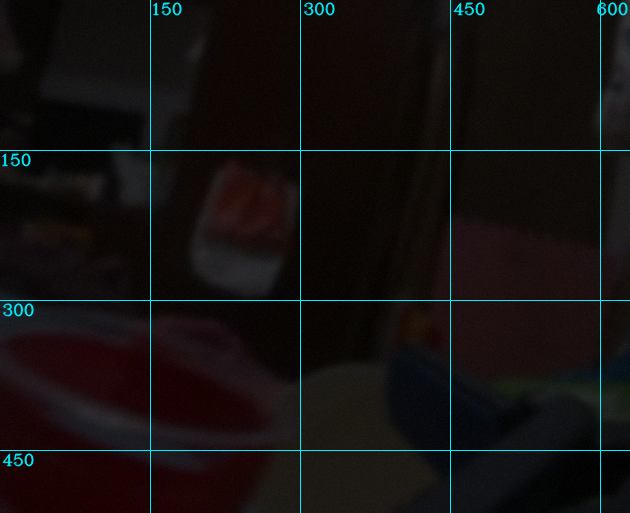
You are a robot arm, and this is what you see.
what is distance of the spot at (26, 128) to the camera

2.93 m.

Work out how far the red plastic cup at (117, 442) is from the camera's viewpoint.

0.14 m.

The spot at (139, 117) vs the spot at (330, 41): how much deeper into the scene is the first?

0.44 m.

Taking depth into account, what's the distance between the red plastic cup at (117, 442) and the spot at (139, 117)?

2.87 m.

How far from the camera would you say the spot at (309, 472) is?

0.24 m.

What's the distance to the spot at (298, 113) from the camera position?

2.45 m.

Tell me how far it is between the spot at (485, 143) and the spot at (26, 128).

1.89 m.

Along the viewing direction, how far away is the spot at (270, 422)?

0.18 m.

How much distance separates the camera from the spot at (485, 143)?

2.75 m.

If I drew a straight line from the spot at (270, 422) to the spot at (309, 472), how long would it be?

0.07 m.

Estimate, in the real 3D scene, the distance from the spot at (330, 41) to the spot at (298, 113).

0.27 m.

